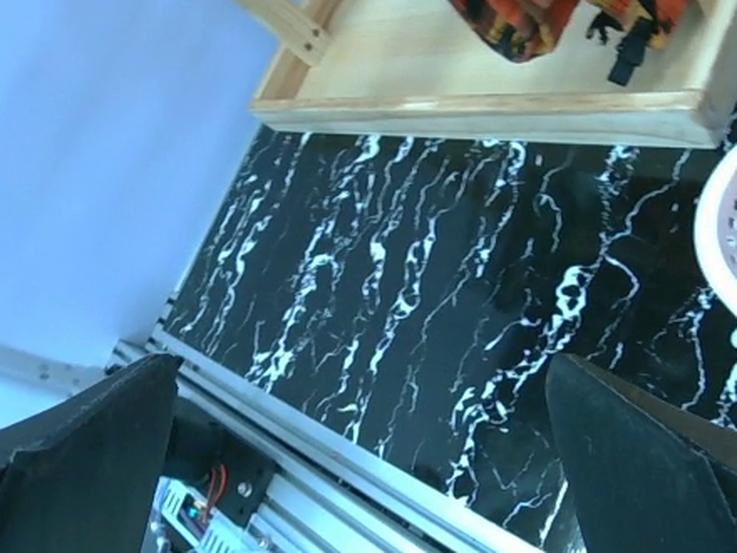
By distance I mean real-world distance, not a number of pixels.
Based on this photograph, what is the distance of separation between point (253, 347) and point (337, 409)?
15.9 cm

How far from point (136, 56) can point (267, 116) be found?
19.8 centimetres

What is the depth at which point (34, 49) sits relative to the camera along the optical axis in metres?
0.778

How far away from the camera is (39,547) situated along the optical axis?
0.087 m

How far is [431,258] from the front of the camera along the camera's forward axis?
2.003 ft

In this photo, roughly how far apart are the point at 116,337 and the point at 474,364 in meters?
0.591

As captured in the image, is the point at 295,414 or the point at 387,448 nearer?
the point at 387,448

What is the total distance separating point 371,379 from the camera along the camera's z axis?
1.962ft

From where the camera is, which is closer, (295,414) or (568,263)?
(568,263)

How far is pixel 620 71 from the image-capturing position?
0.491 metres

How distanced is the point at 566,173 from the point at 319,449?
12.98 inches

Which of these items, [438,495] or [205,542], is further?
[205,542]

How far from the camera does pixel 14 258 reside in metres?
0.814

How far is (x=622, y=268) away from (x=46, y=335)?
724 millimetres

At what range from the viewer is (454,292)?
57.7 cm

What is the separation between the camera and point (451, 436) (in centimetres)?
52.1

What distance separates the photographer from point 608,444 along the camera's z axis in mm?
111

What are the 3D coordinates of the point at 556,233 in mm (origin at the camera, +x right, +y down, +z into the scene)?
(153, -35, 532)

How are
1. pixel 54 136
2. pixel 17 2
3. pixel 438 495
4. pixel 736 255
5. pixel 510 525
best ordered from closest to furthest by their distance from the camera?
pixel 736 255 < pixel 510 525 < pixel 438 495 < pixel 17 2 < pixel 54 136

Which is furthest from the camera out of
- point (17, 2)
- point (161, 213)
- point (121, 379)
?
point (161, 213)

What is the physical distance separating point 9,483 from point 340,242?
2.053ft

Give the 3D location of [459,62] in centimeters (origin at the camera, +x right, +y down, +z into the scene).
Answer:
(9.5, -22.3, 68.3)

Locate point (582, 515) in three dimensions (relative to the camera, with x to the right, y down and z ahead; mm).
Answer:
(41, 46, 127)
